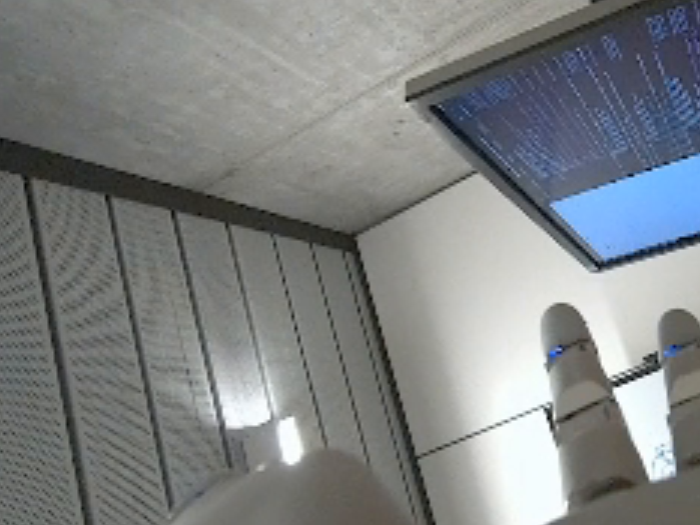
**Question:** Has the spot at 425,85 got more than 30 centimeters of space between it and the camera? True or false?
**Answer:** true

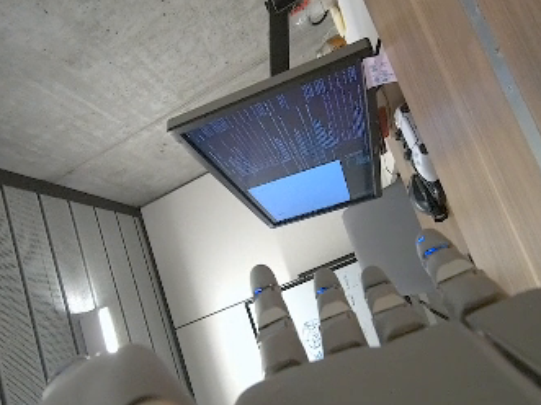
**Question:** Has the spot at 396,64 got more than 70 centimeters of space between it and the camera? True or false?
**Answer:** false

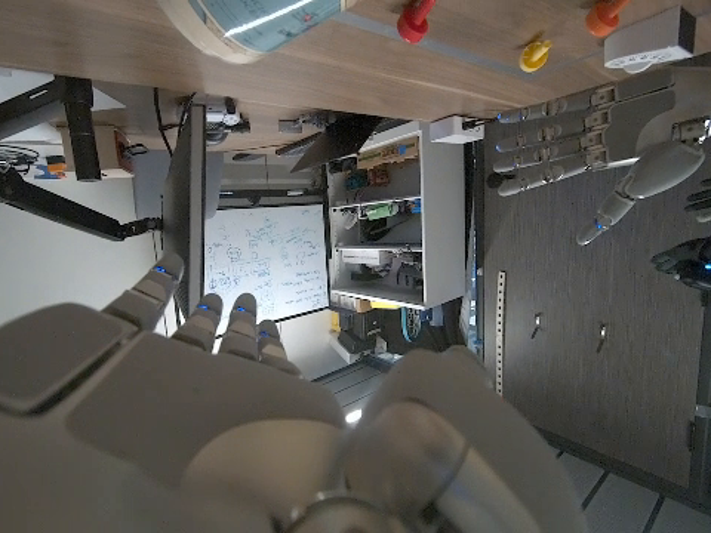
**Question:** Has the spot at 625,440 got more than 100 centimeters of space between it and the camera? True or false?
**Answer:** true

